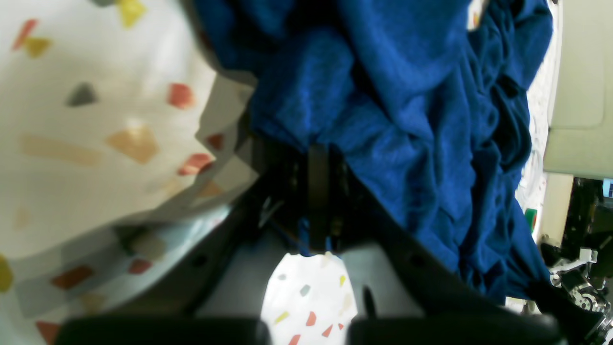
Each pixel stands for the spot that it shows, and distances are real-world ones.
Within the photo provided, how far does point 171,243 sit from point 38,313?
0.126 ft

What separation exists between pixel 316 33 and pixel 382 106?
0.155ft

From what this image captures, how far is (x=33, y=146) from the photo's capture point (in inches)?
2.70

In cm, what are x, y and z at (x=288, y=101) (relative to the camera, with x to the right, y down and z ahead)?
(-0.9, -2.8, 9.9)

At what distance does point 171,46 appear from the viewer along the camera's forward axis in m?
0.087

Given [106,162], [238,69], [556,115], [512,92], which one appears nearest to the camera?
[106,162]

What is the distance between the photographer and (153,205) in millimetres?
89

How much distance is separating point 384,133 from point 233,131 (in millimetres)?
74

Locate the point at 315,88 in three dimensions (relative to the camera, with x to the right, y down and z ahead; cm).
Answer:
(0.2, -3.6, 10.6)

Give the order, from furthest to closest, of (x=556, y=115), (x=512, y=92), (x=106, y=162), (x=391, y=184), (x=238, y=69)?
1. (x=556, y=115)
2. (x=512, y=92)
3. (x=391, y=184)
4. (x=238, y=69)
5. (x=106, y=162)

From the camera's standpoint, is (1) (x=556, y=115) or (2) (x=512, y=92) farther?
(1) (x=556, y=115)

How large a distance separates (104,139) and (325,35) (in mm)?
87

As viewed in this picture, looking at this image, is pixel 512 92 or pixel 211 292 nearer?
pixel 211 292

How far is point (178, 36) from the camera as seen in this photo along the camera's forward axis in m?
0.088

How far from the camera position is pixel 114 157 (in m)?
0.081

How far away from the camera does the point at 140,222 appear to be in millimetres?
88

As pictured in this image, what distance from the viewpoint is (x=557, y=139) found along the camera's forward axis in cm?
48.4

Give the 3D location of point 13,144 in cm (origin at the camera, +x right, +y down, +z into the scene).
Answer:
(-7.8, -0.8, 6.6)

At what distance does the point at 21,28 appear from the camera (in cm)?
6.4

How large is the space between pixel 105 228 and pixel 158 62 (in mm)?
56

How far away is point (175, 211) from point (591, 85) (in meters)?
0.670

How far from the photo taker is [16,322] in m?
0.070

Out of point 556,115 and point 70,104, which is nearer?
point 70,104
